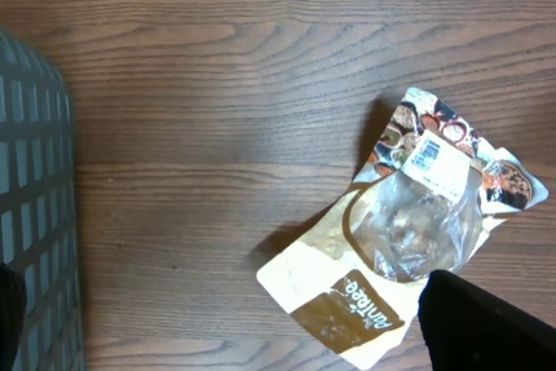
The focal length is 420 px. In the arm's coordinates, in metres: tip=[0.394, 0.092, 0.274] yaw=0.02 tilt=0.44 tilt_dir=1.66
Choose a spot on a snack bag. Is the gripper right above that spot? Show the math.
Snack bag: at (438, 188)
Spot straight below the gripper: (226, 171)
Offset right in the image ≈ 0.165 m
Offset up in the image ≈ -0.007 m
Image right, in the arm's axes = (cos(yaw), sin(yaw)) = (cos(0.02), sin(0.02)) = (1.000, 0.020)
Image up, in the arm's axes = (-sin(yaw), cos(yaw)) = (-0.020, 1.000)
Move = offset right × image right + offset up × image up = 0.165 × (1.000, 0.020) + (-0.007) × (-0.020, 1.000) = (0.165, -0.004) m
Goal = tip + move = (0.394, 0.092) + (0.165, -0.004) = (0.559, 0.088) m
Distance to move = √(0.165² + (-0.004)²) = 0.165 m
Lined up (within 0.02 m)? 0.165 ≥ 0.02, so no
